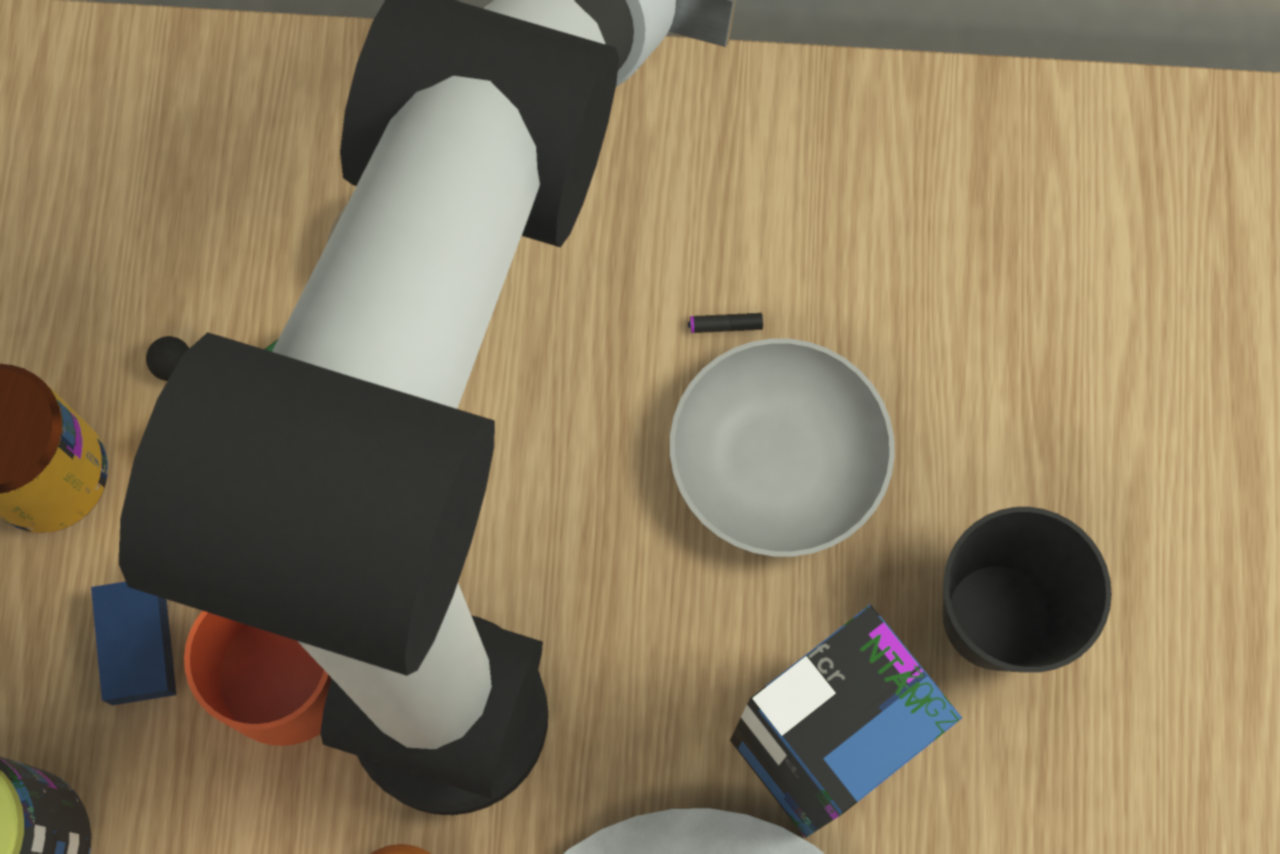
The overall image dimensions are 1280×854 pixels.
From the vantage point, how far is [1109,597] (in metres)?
1.089

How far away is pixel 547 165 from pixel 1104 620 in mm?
459

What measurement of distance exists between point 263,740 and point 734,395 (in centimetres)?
33.9

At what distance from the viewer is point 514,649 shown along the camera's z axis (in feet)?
3.381

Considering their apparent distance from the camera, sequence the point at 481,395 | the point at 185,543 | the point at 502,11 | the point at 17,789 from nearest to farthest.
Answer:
1. the point at 185,543
2. the point at 502,11
3. the point at 17,789
4. the point at 481,395

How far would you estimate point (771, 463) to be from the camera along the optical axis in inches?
47.17

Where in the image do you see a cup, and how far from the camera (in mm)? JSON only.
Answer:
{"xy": [1025, 591], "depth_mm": 1180}

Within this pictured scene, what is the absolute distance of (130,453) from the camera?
120.1cm

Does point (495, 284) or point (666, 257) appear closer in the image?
point (495, 284)

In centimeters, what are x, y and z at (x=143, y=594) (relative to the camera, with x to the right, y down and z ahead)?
(-28.5, 9.6, 115.5)

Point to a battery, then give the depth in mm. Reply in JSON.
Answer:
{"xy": [726, 322], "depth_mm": 1214}

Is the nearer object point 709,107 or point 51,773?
point 51,773

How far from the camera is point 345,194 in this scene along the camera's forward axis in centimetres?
124.4

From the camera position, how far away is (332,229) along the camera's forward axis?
3.949 feet

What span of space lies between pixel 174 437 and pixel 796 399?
65.1 centimetres

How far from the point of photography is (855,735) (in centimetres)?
96.2

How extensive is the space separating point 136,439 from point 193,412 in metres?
0.626

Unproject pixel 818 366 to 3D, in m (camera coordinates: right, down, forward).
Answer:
(0.106, -0.036, 1.194)

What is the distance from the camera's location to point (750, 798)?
3.780 feet
